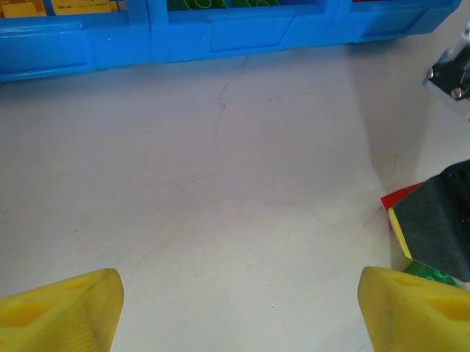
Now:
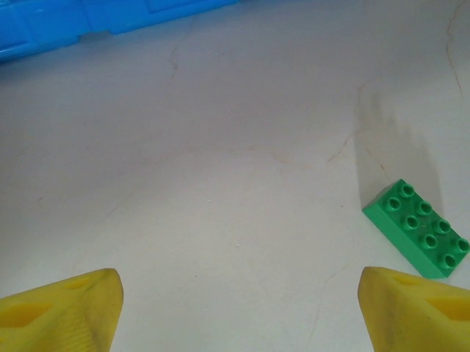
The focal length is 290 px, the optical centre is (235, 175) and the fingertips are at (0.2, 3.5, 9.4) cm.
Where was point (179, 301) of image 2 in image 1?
out of view
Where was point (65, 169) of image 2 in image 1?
[104, 200]
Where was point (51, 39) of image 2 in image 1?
[109, 64]
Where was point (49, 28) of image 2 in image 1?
[112, 55]
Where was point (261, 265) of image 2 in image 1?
[292, 329]
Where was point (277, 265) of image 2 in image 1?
[308, 330]
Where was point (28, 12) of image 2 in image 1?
[98, 37]
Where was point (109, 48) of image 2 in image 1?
[160, 77]
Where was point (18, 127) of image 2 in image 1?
[60, 147]
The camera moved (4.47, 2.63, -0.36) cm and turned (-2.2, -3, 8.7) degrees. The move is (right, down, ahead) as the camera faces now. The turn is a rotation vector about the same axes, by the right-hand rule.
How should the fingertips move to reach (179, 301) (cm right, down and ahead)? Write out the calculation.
Same point in image 1: out of view, so can't triangulate
Depth by eye ~ 17.9 cm
Right of the camera = (x - centre x) * depth / focal length = (179 - 235) * 17.9 / 290 = -3.5 cm
Down from the camera = (y - centre y) * depth / focal length = (301 - 175) * 17.9 / 290 = 7.8 cm
Offset = (right, down, depth) - fingertips = (-3.5, 7.8, 17.9) - (0.2, 3.5, 9.4) = (-3.7, 4.3, 8.5) cm
Between the fingers? no
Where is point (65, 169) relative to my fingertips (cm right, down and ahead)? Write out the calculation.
Same point in image 1: (104, 200)
Lens distortion: small
Without the rotation = (104, 200) rotated by (2.2, 3, -8.7) degrees = (127, 206)
Shift in x = 127 - 65 = 62 px
Pixels from centre = 127 - 235 = -108 px
Depth = (focal length * move right - pixels from centre * move ahead) / shift = (290 * 4.47 - (-108) * (-0.36)) / 62 = (1296.3 - 38.88) / 62 = 1257.42 / 62 = 20.3 cm
Right of the camera = (x - centre x) * depth / focal length = (65 - 235) * 20.3 / 290 = -11.9 cm
Down from the camera = (y - centre y) * depth / focal length = (169 - 175) * 20.3 / 290 = -0.4 cm
Offset = (right, down, depth) - fingertips = (-11.9, -0.4, 20.3) - (0.2, 3.5, 9.4) = (-12.1, -3.9, 10.9) cm
Between the fingers? no
